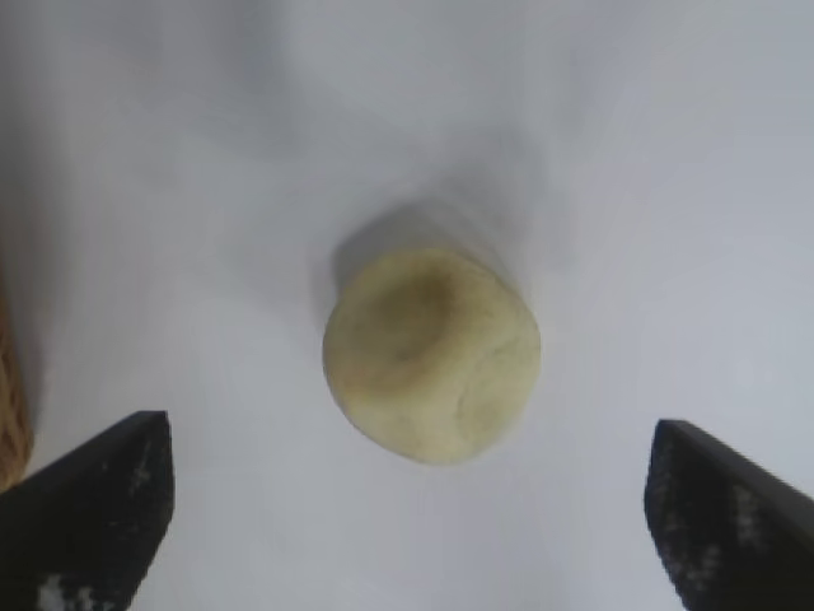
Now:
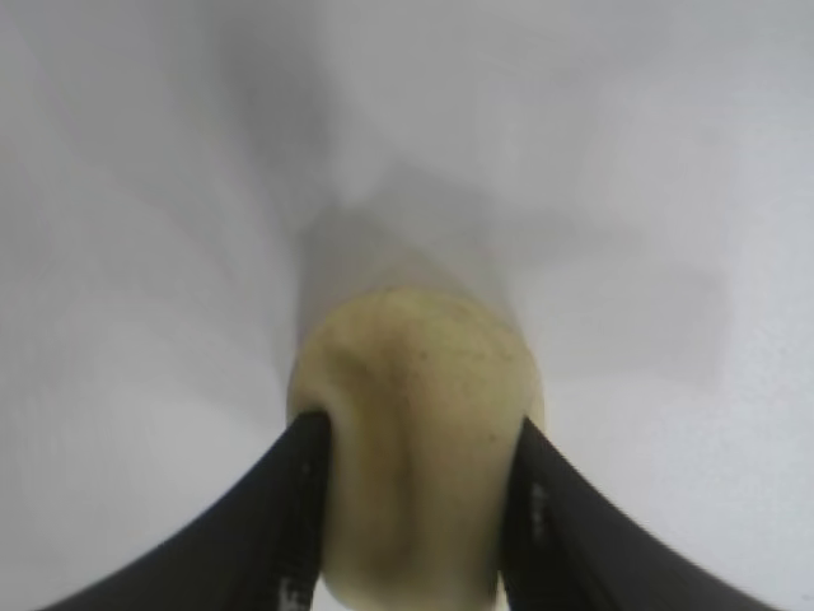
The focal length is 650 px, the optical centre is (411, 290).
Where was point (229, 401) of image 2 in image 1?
[301, 340]
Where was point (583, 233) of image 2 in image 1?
[570, 216]
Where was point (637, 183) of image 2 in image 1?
[609, 181]
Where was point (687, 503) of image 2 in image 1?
[643, 421]
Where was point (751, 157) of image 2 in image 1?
[687, 164]
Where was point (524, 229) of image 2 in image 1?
[528, 212]
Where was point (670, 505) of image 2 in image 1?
[631, 423]
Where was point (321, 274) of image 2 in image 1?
[377, 242]
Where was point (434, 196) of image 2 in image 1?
[464, 187]
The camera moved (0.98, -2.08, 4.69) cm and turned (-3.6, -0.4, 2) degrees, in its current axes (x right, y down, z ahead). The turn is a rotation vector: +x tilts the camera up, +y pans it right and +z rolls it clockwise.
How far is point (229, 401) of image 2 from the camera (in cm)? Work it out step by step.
In image 1: (301, 340)
Lens distortion: small
Without the rotation = (301, 340) rotated by (3.6, 0.4, -2) degrees = (307, 303)
Disparity in y = 303 - 401 = -98 px
Pixels from centre = 303 - 290 = 13 px
Depth = (focal length * move down - pixels from centre * move ahead) / disparity = (650 * (-2.08) - 13 * 4.69) / (-98) = (-1352 - 60.97) / (-98) = -1412.97 / (-98) = 14.4 cm
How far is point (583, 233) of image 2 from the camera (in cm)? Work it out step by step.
In image 1: (570, 216)
Lens distortion: small
Without the rotation = (570, 216) rotated by (3.6, 0.4, -2) degrees = (573, 168)
Disparity in y = 168 - 233 = -65 px
Pixels from centre = 168 - 290 = -122 px
Depth = (focal length * move down - pixels from centre * move ahead) / disparity = (650 * (-2.08) - (-122) * 4.69) / (-65) = (-1352 - (-572.18)) / (-65) = -779.82 / (-65) = 12.0 cm
